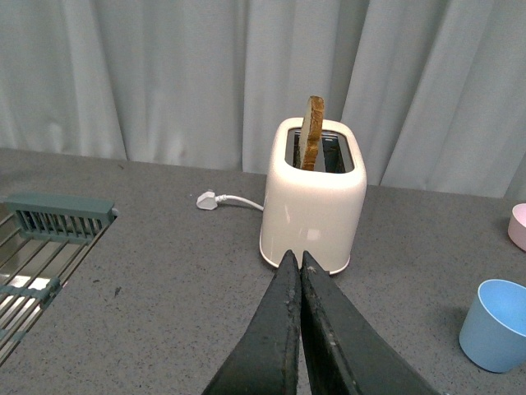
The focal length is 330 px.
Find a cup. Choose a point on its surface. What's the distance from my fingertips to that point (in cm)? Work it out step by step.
Where the fingertips would meet: pixel (291, 271), depth ≈ 10.2 cm
Cup: pixel (491, 337), depth ≈ 35.0 cm
Forward = object depth - fingertip depth = 35.0 - 10.2 = 24.8 cm
Right of the fingertips ≈ 23.8 cm
Down from the fingertips ≈ 12.4 cm
Straight-line distance = sqrt(forward^2 + right^2 + down^2) = sqrt(24.8^2 + 23.8^2 + 12.4^2) = 36.5 cm
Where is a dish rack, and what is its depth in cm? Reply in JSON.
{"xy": [50, 232], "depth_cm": 60.5}
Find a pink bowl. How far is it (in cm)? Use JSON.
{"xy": [518, 221], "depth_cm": 56.7}
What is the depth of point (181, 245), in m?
0.524
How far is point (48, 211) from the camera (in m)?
0.585
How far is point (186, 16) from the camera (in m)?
0.578
